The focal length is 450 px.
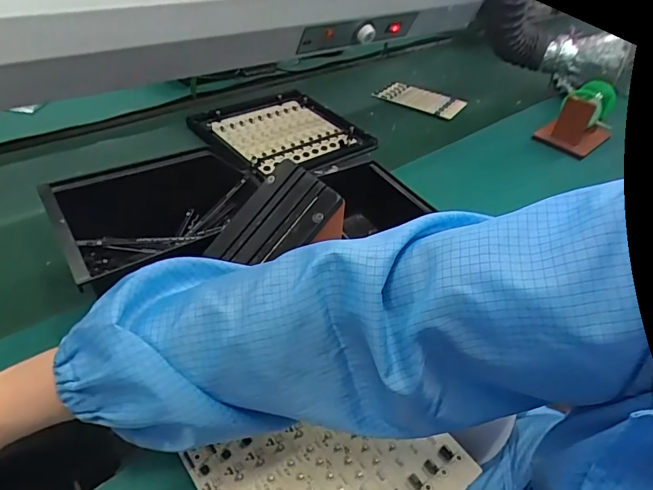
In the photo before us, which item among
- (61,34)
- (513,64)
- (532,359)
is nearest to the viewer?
(532,359)

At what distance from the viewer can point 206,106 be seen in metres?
0.836

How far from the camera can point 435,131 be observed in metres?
0.929

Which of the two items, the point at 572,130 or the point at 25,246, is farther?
the point at 572,130

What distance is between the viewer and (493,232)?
0.253 metres

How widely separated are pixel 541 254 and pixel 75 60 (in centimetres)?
47.5

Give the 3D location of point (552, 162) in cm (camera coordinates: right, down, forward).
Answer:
(41.4, -15.1, 82.9)

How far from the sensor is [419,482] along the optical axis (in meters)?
0.376

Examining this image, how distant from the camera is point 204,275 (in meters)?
0.336

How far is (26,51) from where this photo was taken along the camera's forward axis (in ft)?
1.437

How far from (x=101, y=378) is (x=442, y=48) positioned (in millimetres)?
1348

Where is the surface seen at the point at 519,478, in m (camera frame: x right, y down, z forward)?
(0.219, 0.264, 0.514)

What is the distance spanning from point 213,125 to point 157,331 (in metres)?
0.584

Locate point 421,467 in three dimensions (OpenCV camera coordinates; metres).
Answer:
(0.081, 0.188, 0.384)

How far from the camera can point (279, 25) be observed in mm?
607

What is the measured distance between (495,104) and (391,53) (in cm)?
33.9

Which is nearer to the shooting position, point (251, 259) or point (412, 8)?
point (251, 259)

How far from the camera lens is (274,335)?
0.274 meters

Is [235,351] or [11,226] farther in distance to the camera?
[11,226]

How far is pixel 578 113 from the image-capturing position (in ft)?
2.788

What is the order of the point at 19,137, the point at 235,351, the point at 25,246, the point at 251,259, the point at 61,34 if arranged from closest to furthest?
the point at 235,351 → the point at 251,259 → the point at 61,34 → the point at 25,246 → the point at 19,137

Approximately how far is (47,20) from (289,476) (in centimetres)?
46.2

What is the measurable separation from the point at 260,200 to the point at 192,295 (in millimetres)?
130
